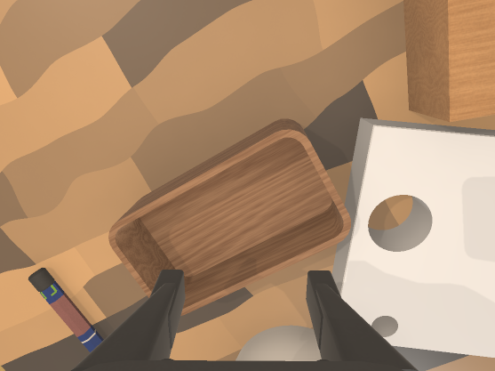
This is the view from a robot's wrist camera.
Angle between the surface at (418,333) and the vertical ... 90 deg
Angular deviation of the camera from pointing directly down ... 18 deg
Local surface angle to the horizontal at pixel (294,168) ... 0 deg
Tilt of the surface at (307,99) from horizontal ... 0 deg
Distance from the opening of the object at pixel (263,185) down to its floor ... 3.2 cm
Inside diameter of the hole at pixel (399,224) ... 3.0 cm
